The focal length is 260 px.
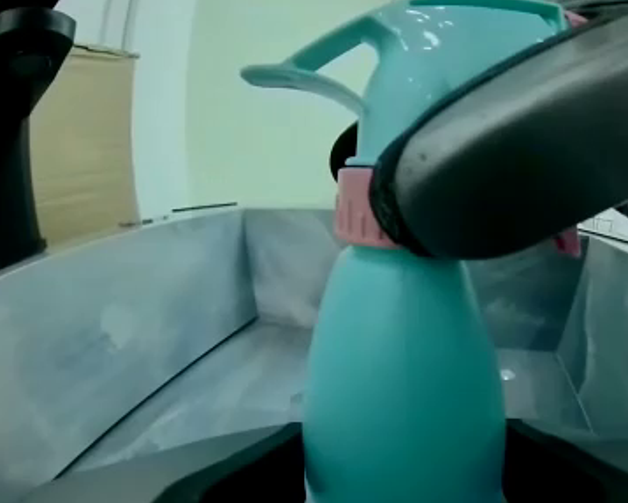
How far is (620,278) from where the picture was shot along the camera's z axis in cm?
10.0

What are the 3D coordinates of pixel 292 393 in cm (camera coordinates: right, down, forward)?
(-2.3, 11.5, 20.7)

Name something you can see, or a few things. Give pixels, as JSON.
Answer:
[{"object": "metal sink", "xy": [104, 338]}, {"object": "pink collar", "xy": [352, 206]}]

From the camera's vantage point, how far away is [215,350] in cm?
27.9

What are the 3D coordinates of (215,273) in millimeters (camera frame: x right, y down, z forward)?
(-102, 21, 284)

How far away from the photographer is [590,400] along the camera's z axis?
104mm

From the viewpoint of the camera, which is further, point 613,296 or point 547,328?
point 547,328

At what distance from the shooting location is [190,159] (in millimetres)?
659

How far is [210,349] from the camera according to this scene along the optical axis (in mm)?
277

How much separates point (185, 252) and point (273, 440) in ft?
0.725

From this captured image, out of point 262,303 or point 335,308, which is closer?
point 335,308

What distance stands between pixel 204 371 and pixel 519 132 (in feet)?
0.939

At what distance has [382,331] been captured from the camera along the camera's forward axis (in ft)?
0.174

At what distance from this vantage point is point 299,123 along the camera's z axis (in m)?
0.616

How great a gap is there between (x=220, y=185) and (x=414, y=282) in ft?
2.317

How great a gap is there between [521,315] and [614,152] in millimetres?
235

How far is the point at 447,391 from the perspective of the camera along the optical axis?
0.156ft
